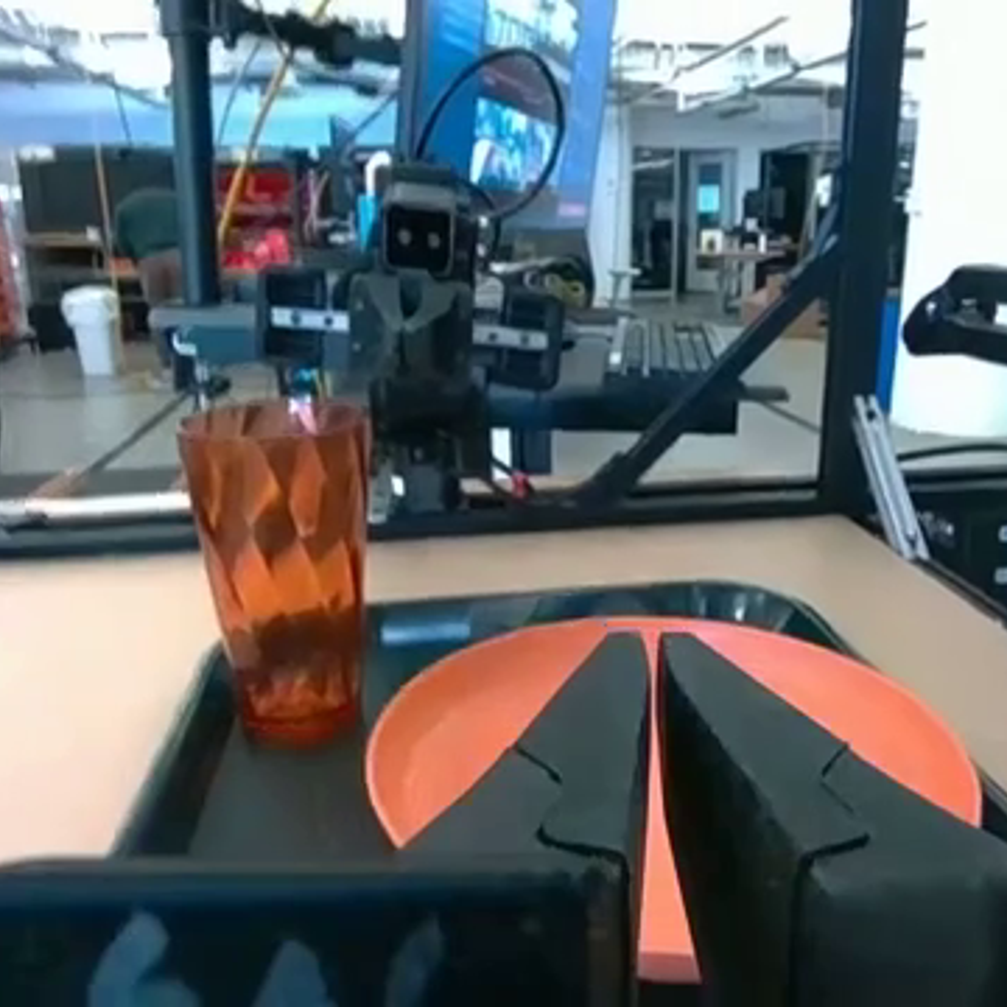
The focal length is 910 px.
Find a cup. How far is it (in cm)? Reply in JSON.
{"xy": [272, 451], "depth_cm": 39.5}
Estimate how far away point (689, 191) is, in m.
4.15
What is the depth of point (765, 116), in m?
4.02
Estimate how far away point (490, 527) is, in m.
0.73
